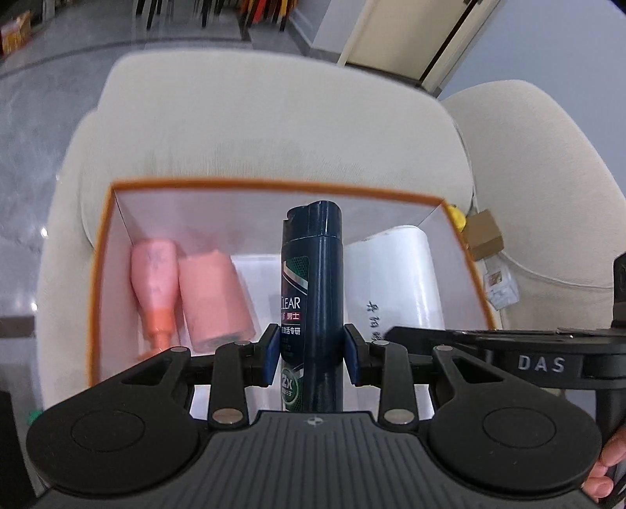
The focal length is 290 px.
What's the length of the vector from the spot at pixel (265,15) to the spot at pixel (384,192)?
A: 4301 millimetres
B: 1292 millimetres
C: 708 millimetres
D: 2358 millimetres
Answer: D
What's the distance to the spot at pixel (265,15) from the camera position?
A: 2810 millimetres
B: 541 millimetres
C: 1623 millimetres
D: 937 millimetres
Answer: C
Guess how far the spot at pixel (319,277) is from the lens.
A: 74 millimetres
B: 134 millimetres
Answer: B
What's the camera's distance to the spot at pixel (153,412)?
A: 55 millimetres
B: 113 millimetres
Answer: A
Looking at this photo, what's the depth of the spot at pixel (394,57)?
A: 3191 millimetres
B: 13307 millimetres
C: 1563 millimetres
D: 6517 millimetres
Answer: C
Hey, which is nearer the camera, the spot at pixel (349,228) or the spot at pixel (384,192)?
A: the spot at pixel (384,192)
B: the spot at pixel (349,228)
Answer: A
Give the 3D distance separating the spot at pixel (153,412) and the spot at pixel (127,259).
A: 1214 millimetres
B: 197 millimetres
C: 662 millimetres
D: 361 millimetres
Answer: B
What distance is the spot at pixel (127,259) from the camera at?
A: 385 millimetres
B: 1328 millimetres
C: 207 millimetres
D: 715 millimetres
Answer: C
